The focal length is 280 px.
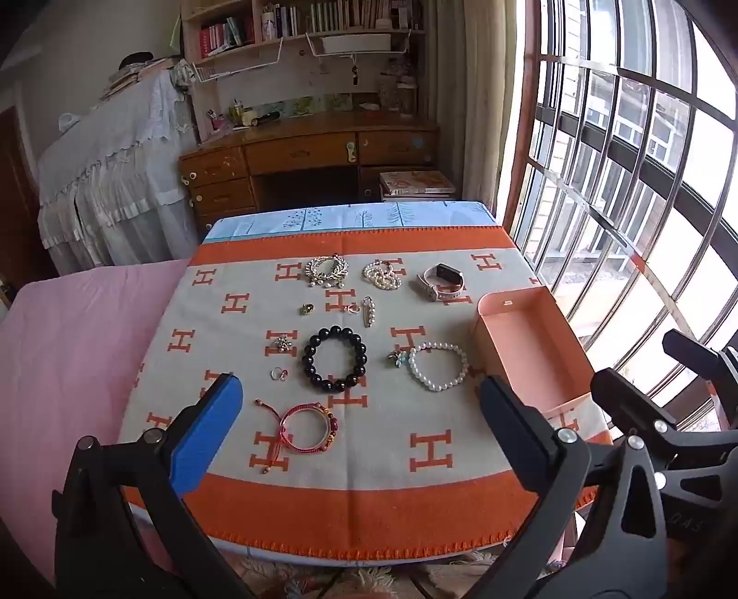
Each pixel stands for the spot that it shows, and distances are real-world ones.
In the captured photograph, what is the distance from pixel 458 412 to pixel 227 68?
5.497 feet

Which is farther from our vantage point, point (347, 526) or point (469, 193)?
point (469, 193)

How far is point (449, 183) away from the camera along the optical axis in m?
0.96

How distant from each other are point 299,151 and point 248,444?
3.702 ft

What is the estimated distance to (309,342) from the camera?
0.37m

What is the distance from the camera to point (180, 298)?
0.45 m

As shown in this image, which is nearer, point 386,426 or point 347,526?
point 347,526

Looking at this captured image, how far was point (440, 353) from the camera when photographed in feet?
1.15

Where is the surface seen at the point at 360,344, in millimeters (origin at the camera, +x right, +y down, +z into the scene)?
(-3, 70, 355)

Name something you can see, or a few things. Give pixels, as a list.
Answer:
- red cord bracelet (307, 424)

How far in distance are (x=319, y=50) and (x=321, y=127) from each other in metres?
0.43

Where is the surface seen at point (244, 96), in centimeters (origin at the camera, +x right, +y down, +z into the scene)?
(-69.2, -113.5, 128.3)

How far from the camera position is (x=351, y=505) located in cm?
22.2

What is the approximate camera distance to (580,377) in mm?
274

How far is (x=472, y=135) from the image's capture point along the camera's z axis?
72.3cm

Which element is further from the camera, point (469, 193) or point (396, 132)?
point (396, 132)

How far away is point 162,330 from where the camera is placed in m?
0.39

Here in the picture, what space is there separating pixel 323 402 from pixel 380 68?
1.65 m
